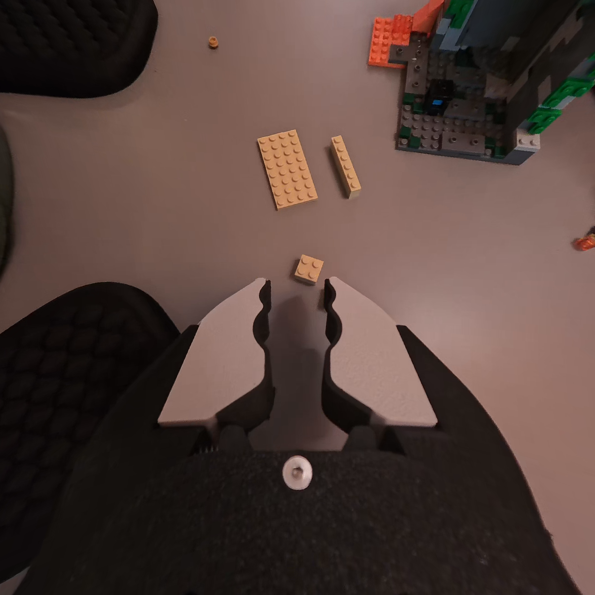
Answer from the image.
> Where along the depth axis is the surface at [82, 104], counting from the camera?
0.214 metres
> distance camera the surface at [354, 154]
0.201 metres
> From this vantage point, how far off is the surface at [78, 67]?
0.200 metres
> Estimate the distance from the camera to the surface at [148, 65].
0.221 metres
> How far away from the viewer does the surface at [491, 49] sit?
0.205 metres
> Is the gap between the camera and the surface at [296, 6] smaller than 0.1 metres? Write 1 for yes and 0 for no.
0
> does the camera sit more than 0.4 metres from the surface at [382, 226]
Write 1 for yes and 0 for no.
0
